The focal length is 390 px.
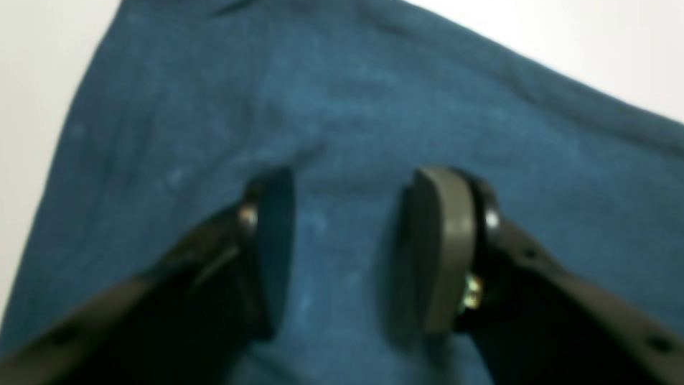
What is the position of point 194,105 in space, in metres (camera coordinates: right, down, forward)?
(-0.048, -0.028, 0.130)

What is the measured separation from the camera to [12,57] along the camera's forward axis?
126mm

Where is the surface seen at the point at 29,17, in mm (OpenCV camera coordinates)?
(-97, -54, 127)

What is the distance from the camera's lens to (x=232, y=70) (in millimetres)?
135

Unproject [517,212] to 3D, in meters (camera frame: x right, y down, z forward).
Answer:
(0.061, 0.007, 0.134)

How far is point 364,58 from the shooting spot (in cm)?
13.5

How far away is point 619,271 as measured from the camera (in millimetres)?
131

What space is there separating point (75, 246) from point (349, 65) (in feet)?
0.34

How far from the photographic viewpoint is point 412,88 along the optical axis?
13.5cm

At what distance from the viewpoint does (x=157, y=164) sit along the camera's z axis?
0.12 m

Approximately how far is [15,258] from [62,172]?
0.03 metres

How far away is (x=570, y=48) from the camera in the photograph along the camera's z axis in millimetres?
134

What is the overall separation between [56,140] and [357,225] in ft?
0.32

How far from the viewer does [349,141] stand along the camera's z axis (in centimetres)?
12.3

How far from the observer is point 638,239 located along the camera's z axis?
131 millimetres

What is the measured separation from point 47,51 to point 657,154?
204mm

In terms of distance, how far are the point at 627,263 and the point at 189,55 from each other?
0.17 metres

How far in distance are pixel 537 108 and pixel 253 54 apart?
0.323 ft
